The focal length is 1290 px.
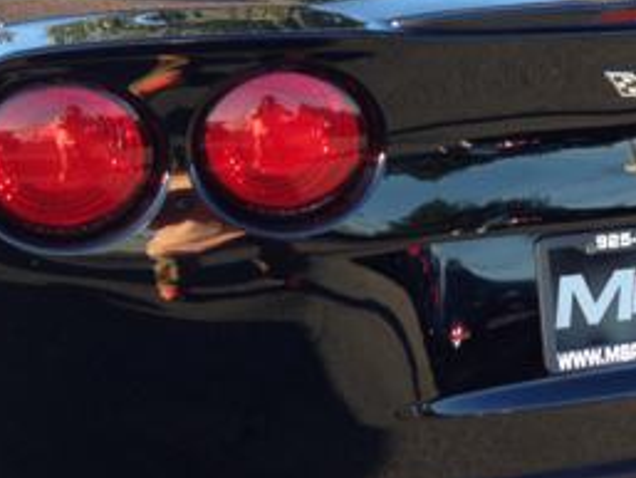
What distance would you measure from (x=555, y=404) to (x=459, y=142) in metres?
0.39

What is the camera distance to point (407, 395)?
5.79 feet

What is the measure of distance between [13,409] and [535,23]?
33.2 inches

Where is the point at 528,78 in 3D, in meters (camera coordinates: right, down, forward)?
(0.28, -0.22, 1.73)

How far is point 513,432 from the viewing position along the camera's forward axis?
1796mm

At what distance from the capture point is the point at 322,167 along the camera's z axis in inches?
66.9

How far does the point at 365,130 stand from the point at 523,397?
43 cm

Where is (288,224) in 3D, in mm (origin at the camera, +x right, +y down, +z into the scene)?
(-37, -20, 1694)

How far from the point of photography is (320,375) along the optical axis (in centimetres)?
174

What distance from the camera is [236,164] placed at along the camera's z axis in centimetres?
169

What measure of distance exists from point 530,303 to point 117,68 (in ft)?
2.08

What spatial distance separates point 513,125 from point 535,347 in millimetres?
314

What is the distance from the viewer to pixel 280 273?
5.55 feet

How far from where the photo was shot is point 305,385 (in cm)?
174

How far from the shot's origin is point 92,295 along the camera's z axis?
65.8 inches

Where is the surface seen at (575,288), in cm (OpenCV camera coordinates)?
(36, 7, 179)

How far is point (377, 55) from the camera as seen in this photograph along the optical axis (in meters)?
1.69

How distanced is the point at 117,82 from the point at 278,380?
434mm
